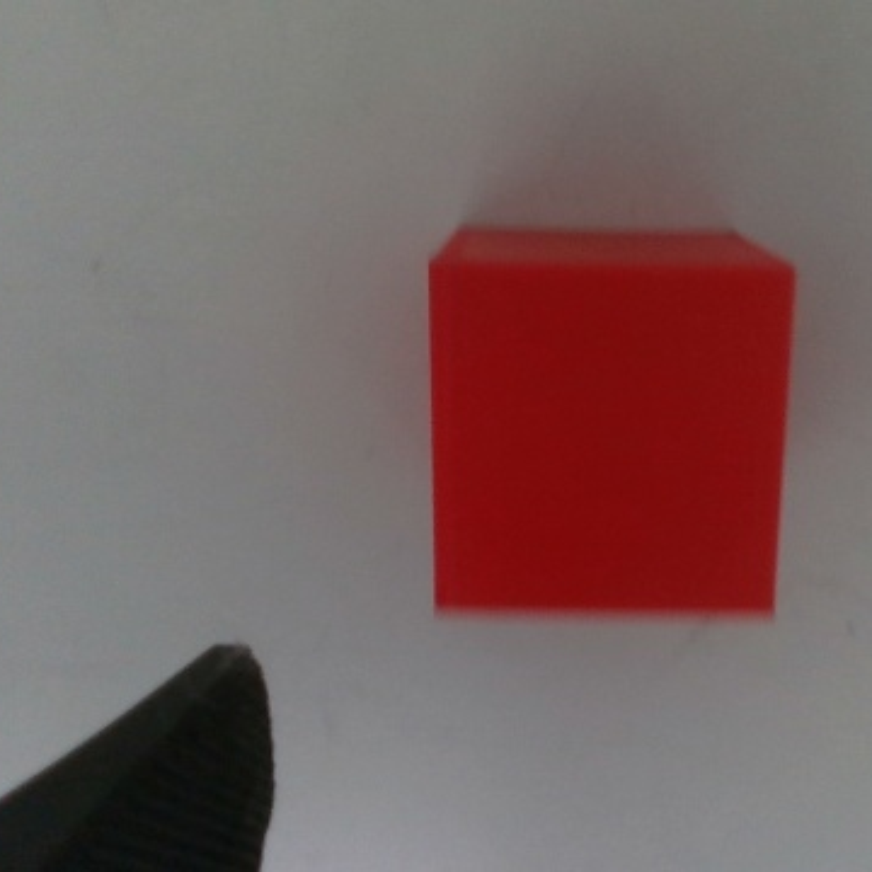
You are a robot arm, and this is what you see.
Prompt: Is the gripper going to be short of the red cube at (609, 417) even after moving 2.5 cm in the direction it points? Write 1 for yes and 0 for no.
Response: 1

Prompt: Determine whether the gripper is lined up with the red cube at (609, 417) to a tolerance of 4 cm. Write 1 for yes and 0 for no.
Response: 1

